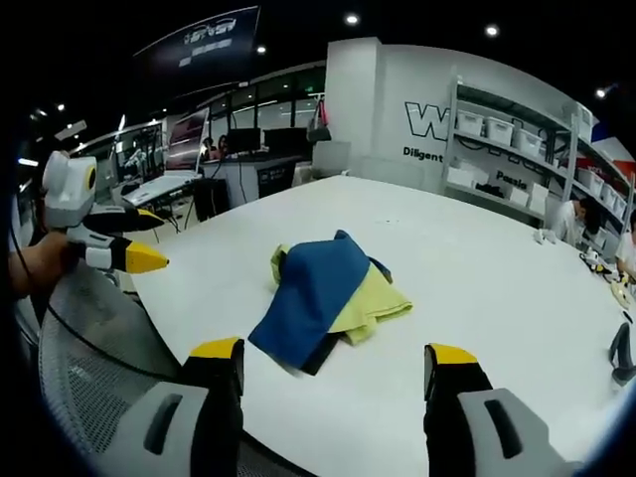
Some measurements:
need distance the point at [309, 163] to the white table located at [488, 268]
roughly 2.50 m
How far away from the viewer does the white table located at [488, 268] sit?
roughly 0.40 m
How far is it from the point at [318, 203] over to the point at [401, 87]?
roughly 2.49 m
quick check: the point at [401, 87] or the point at [238, 95] closer to cam?
the point at [401, 87]
